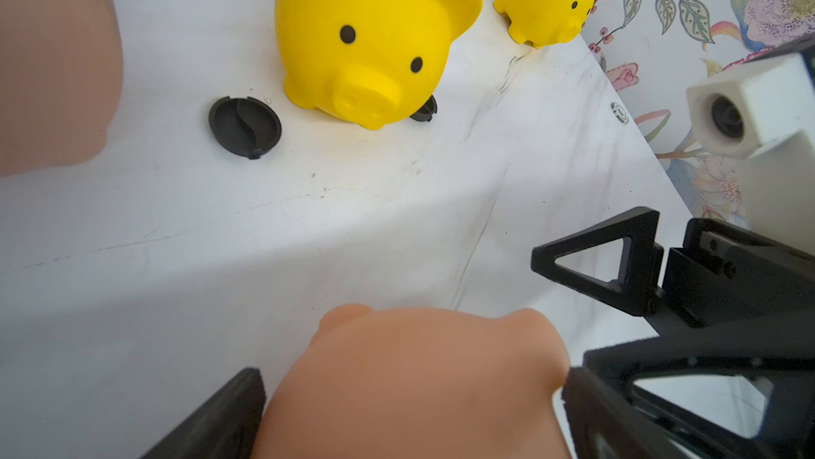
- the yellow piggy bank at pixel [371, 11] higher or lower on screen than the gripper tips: higher
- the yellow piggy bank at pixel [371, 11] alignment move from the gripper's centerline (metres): left: 0.020, up: 0.099
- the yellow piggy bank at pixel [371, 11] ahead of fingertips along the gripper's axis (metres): 0.101
